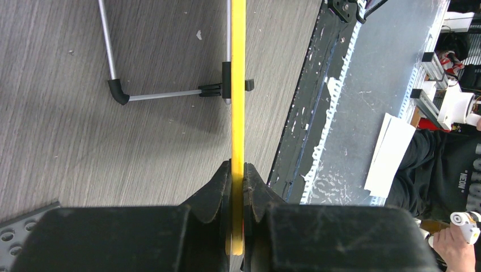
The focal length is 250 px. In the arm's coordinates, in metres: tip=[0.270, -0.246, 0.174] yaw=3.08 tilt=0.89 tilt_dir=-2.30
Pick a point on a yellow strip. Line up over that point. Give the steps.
Yellow strip: pixel (237, 88)
Spot straight below the gripper: (151, 128)
Offset right in the picture ≈ -0.019 m (measured in the arm's xy plane; from this camera angle, the point appears right of the landing spot)
Offset up in the picture ≈ 0.047 m
Picture right, in the arm's axes = (cos(yaw), sin(yaw)) = (cos(3.08), sin(3.08)) = (-0.998, 0.062)
Picture up, in the arm's axes = (-sin(yaw), cos(yaw)) = (-0.062, -0.998)
Move = offset right · picture right + offset up · picture up = -0.019 · (-0.998, 0.062) + 0.047 · (-0.062, -0.998) = (0.016, -0.048) m
New position = tip + move = (0.270, -0.246) + (0.016, -0.048) = (0.286, -0.294) m
Length of the move = √(0.016² + (-0.048)²) = 0.051 m
Lined up to begin with (within 0.02 m)? 0.051 ≥ 0.02, so no
